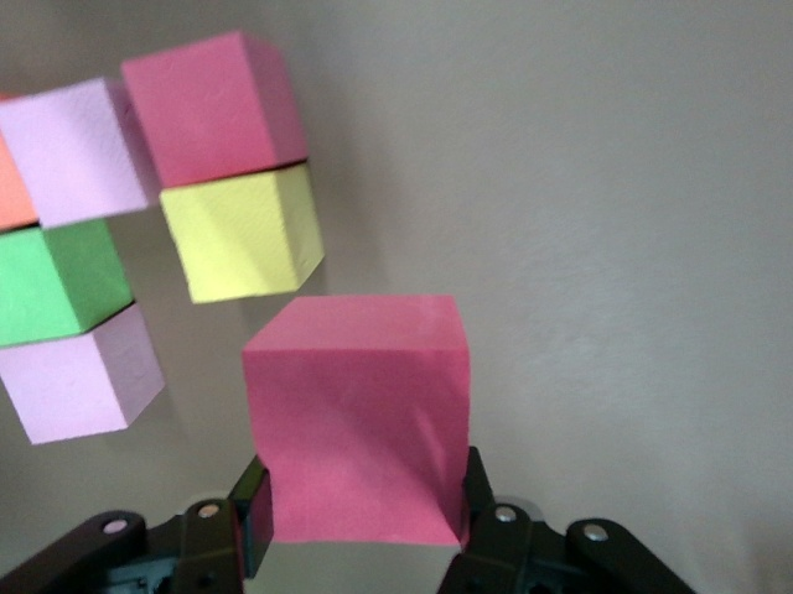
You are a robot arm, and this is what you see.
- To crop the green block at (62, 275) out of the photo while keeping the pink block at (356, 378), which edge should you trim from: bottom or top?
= top
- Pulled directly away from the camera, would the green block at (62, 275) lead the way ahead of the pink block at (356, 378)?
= yes
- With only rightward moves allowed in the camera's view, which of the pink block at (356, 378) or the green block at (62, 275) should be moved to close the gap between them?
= the green block
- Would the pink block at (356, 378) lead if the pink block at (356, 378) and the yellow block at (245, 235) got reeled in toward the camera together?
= yes
